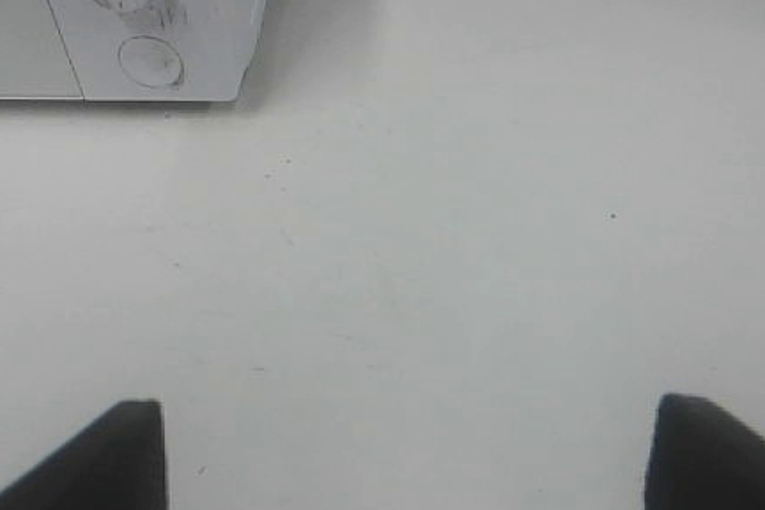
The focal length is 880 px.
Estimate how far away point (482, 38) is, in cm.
60.3
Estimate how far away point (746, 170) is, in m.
0.51
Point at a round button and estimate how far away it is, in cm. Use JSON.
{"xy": [153, 61], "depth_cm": 51.2}
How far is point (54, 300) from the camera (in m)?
0.46
